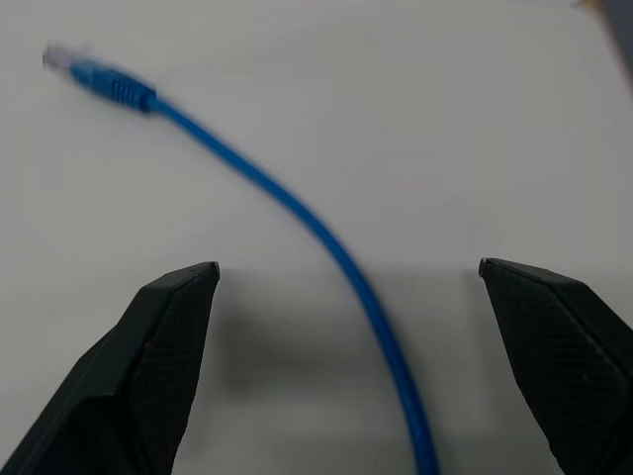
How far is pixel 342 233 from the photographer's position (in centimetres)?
11.9

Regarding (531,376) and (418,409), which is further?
(418,409)

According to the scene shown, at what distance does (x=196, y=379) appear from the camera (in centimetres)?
8.5

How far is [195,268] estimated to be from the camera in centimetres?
9.5

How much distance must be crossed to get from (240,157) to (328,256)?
0.046m

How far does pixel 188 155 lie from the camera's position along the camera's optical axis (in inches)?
5.21

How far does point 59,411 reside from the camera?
55 mm

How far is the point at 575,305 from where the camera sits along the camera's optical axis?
0.070 m

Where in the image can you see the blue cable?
(296, 214)

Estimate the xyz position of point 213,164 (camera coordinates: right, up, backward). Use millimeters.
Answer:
(-33, 25, -131)

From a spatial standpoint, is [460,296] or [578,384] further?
[460,296]

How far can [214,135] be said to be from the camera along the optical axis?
0.137m

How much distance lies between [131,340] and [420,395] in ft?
0.241

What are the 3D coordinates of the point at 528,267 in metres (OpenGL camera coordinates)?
(0.049, -0.006, -0.089)

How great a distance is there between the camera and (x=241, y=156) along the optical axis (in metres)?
0.133

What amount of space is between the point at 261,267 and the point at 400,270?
0.040m
